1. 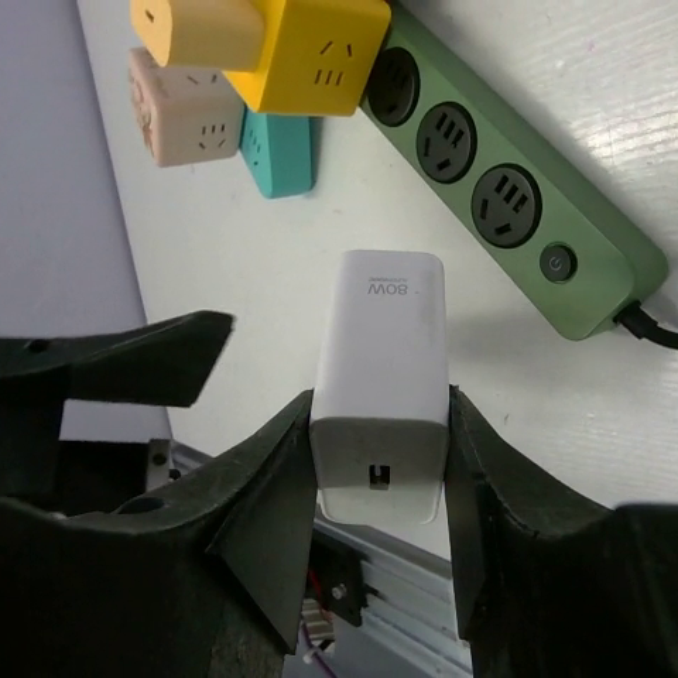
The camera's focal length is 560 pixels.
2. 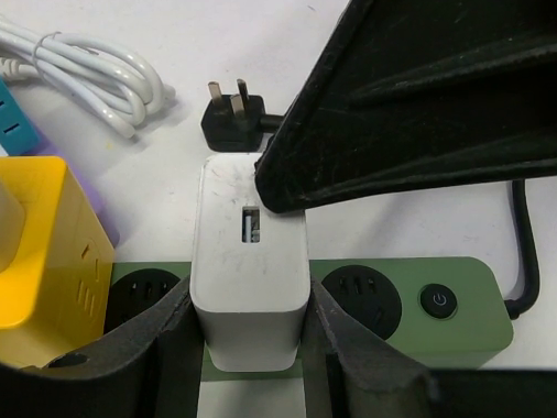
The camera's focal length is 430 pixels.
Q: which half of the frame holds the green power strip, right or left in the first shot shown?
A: right
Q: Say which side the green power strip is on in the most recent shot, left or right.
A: right
